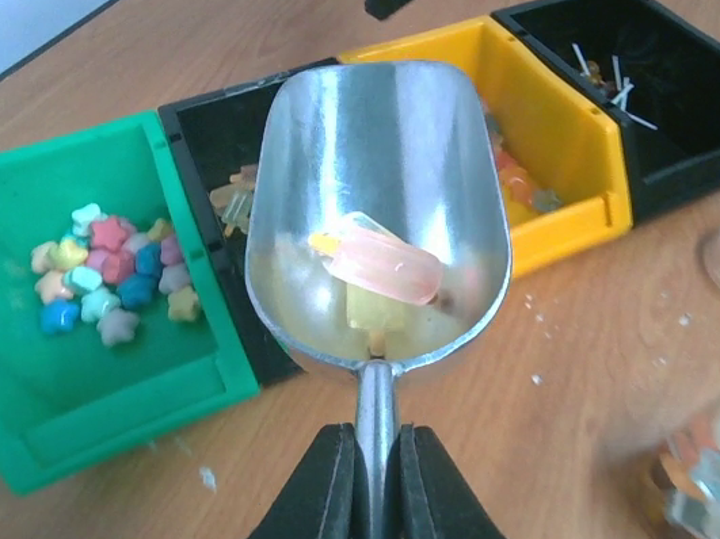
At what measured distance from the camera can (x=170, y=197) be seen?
0.285 metres

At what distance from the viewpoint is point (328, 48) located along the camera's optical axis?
498mm

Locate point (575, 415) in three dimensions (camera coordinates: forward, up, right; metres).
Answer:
(0.286, -0.080, 0.118)

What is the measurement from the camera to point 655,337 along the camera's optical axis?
311 mm

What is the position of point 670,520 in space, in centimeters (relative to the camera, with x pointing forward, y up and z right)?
(23.2, -11.3, 14.0)

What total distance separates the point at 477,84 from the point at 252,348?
27.2 cm

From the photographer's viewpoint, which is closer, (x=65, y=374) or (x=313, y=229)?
(x=313, y=229)

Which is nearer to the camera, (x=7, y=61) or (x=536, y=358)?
(x=536, y=358)

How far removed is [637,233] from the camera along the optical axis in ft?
1.170

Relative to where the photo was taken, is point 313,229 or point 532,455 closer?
point 313,229

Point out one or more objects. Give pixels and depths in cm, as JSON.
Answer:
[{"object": "silver metal scoop", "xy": [380, 213], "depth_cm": 12.7}]

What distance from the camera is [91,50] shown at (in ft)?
1.673

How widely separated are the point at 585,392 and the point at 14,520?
30.5 centimetres

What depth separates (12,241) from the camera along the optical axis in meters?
0.331

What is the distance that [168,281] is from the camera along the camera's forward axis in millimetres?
330

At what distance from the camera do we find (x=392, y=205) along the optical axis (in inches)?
5.02

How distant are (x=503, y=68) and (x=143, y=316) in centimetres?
29.5

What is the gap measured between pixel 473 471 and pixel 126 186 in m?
0.273
